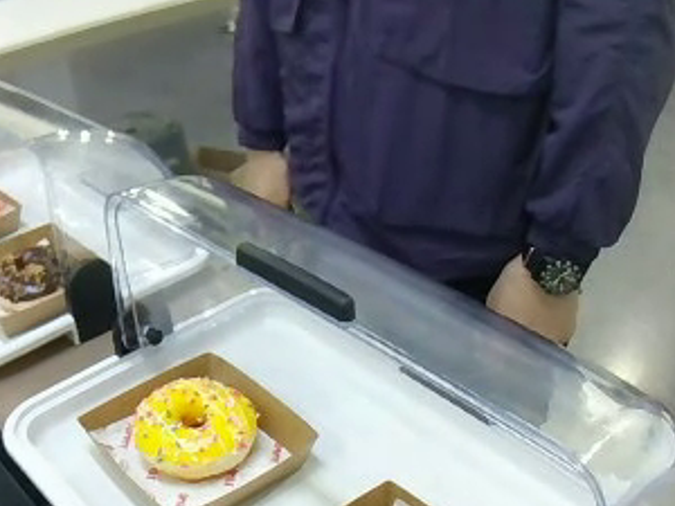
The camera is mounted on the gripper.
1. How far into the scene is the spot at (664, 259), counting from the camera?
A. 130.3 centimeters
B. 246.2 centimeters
B
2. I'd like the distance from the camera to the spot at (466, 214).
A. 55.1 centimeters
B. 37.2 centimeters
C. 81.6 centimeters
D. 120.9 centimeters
C
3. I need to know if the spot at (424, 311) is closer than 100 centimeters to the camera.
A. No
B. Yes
B
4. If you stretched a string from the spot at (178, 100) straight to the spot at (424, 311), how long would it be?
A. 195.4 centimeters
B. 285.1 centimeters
B
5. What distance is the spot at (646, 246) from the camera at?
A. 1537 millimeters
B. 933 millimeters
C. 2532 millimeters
C
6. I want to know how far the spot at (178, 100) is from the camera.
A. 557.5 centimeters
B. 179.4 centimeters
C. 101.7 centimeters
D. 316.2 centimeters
D
